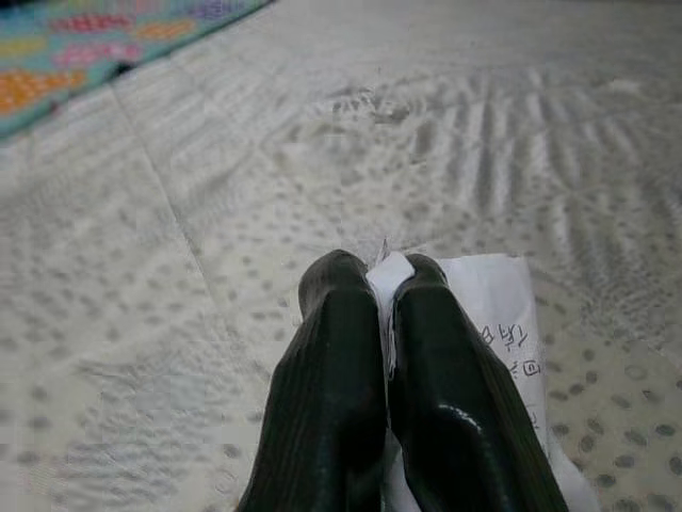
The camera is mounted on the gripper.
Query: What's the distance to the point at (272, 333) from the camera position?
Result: Approx. 9.7 inches
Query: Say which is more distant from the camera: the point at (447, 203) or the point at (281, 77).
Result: The point at (281, 77)
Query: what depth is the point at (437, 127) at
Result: Approx. 18.4 inches
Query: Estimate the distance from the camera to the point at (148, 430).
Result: Approx. 8.0 inches
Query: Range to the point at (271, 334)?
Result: Approx. 9.7 inches
